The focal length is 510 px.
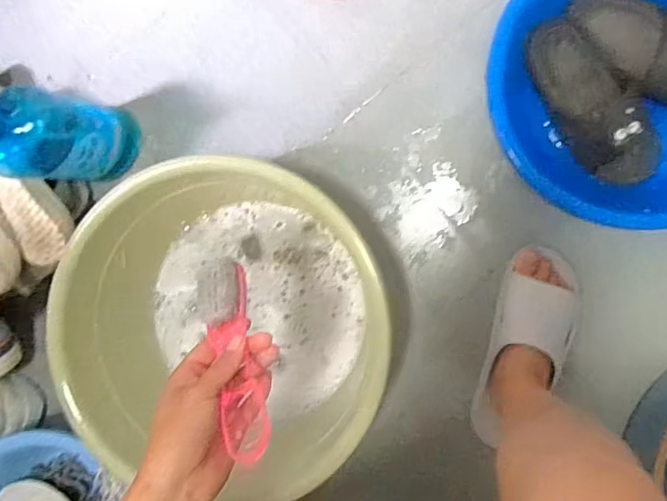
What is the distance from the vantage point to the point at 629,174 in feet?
1.976

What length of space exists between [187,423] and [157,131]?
1.669ft

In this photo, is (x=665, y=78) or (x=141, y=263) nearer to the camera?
(x=665, y=78)

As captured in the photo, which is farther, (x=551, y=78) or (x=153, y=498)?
(x=551, y=78)

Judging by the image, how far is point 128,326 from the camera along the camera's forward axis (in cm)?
72.8

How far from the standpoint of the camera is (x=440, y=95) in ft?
2.236

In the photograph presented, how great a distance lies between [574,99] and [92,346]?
68.7 centimetres

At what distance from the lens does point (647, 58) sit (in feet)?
1.857

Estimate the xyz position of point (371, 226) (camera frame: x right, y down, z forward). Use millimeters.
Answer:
(58, -35, 722)

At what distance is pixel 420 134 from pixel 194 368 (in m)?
0.428

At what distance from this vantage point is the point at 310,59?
0.709 meters

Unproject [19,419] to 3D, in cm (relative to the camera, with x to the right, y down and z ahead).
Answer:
(-45.3, 24.3, 83.4)

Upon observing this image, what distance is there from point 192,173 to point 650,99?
0.554 m

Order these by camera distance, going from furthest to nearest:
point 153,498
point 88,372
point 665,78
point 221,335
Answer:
point 88,372 → point 665,78 → point 221,335 → point 153,498

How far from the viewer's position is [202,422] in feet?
1.278

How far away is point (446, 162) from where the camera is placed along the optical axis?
0.682m

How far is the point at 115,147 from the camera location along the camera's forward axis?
0.730m

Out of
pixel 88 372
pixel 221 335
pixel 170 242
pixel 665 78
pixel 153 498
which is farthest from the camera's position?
pixel 170 242

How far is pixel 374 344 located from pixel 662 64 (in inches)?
19.02

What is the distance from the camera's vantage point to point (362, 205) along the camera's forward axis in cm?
72.0

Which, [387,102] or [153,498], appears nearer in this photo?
[153,498]

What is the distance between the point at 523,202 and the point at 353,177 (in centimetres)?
24.1

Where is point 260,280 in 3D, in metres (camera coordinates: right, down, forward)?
(-0.096, 0.040, 0.729)
